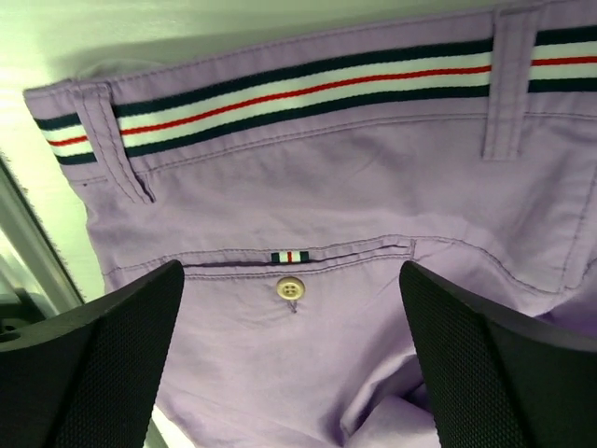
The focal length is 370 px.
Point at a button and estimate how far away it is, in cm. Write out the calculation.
Pixel: (291, 288)
Edges: (277, 288), (304, 288)
Apparent size = 304 - 277 = 27 px
Physical size ≈ 1.5 cm
Depth = focal length × physical size / apparent size = 370 × 1.5 / 27 = 20.6 cm
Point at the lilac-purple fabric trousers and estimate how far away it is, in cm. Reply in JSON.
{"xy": [430, 140], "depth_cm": 16.3}
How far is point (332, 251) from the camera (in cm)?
20.0
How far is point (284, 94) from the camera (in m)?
0.149
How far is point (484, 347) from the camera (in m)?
0.084
